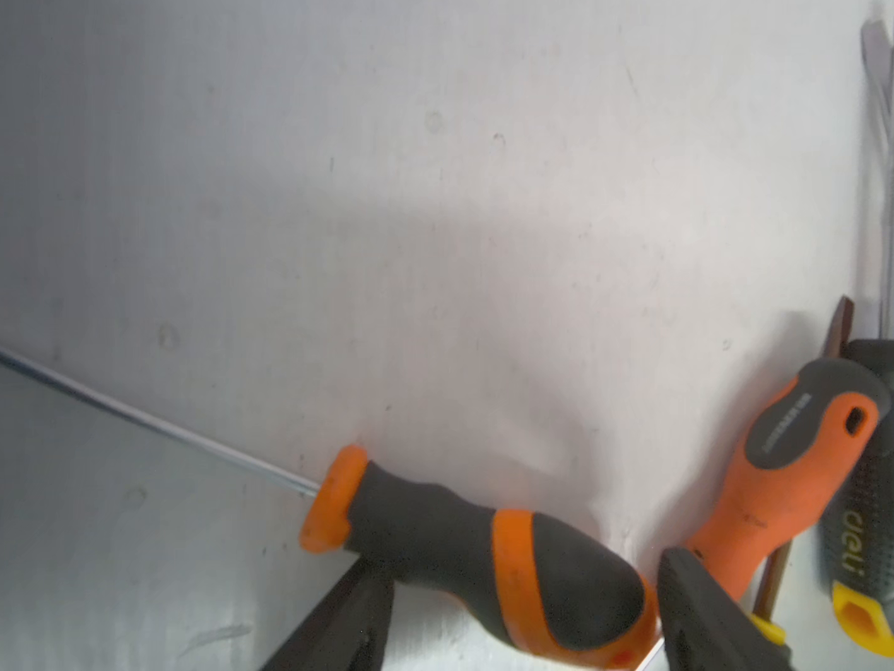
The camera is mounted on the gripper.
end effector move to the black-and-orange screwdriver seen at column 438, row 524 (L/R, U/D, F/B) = Left: 1.2 centimeters; up: 1.6 centimeters; back: 0.5 centimeters.
